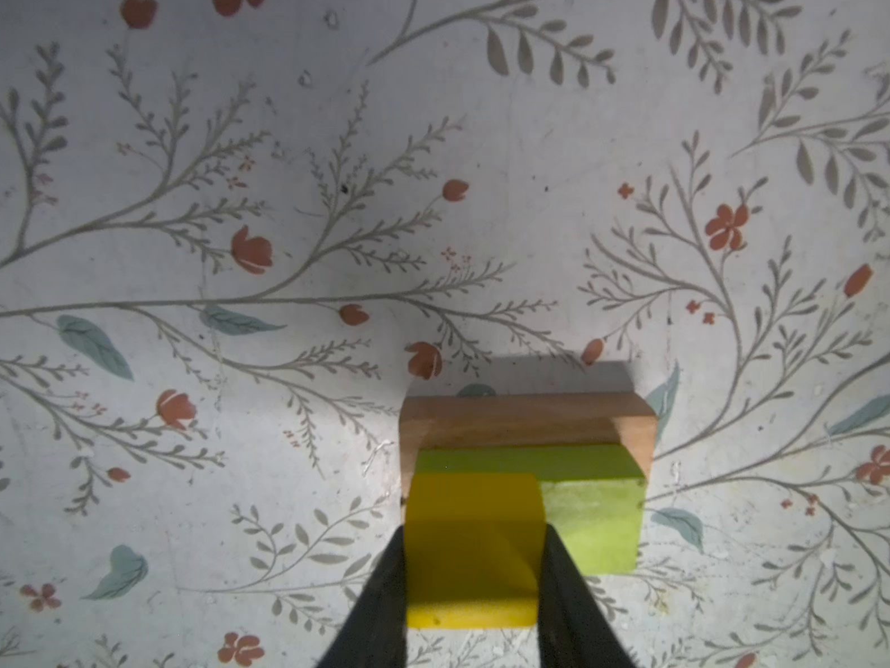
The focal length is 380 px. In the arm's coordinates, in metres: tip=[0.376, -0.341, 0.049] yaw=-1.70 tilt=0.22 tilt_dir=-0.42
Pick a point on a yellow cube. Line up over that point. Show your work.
Yellow cube: at (471, 542)
Going straight down, the gripper lands at: (470, 550)
Offset right in the image ≈ 0.000 m
Offset up in the image ≈ 0.012 m
Image right, in the arm's axes = (cos(yaw), sin(yaw)) = (cos(-1.70), sin(-1.70)) = (-0.129, -0.992)
Image up, in the arm's axes = (-sin(yaw), cos(yaw)) = (0.992, -0.129)
Move = offset right · image right + offset up · image up = 0.000 · (-0.129, -0.992) + 0.012 · (0.992, -0.129) = (0.012, -0.002) m
Target = tip + move = (0.376, -0.341) + (0.012, -0.002) = (0.388, -0.343) m
Distance to move = √(0.012² + (-0.002)²) = 0.012 m
Already lined up (within 0.02 m)? 0.012 < 0.02, so yes
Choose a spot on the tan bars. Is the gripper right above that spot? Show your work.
Tan bars: at (521, 416)
Going straight down, the gripper lands at: (470, 550)
Offset right in the image ≈ 0.017 m
Offset up in the image ≈ 0.023 m
Image right, in the arm's axes = (cos(yaw), sin(yaw)) = (cos(-1.70), sin(-1.70)) = (-0.129, -0.992)
Image up, in the arm's axes = (-sin(yaw), cos(yaw)) = (0.992, -0.129)
Move = offset right · image right + offset up · image up = 0.017 · (-0.129, -0.992) + 0.023 · (0.992, -0.129) = (0.021, -0.020) m
Target = tip + move = (0.376, -0.341) + (0.021, -0.020) = (0.397, -0.361) m
Distance to move = √(0.021² + (-0.020)²) = 0.029 m
Lined up (within 0.02 m)? 0.029 ≥ 0.02, so no
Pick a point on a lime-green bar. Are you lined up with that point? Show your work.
Lime-green bar: at (580, 500)
Going straight down, the gripper lands at: (470, 550)
Offset right in the image ≈ 0.029 m
Offset up in the image ≈ 0.009 m
Image right, in the arm's axes = (cos(yaw), sin(yaw)) = (cos(-1.70), sin(-1.70)) = (-0.129, -0.992)
Image up, in the arm's axes = (-sin(yaw), cos(yaw)) = (0.992, -0.129)
Move = offset right · image right + offset up · image up = 0.029 · (-0.129, -0.992) + 0.009 · (0.992, -0.129) = (0.005, -0.030) m
Target = tip + move = (0.376, -0.341) + (0.005, -0.030) = (0.381, -0.371) m
Distance to move = √(0.005² + (-0.030)²) = 0.030 m
Lined up (within 0.02 m)? 0.030 ≥ 0.02, so no
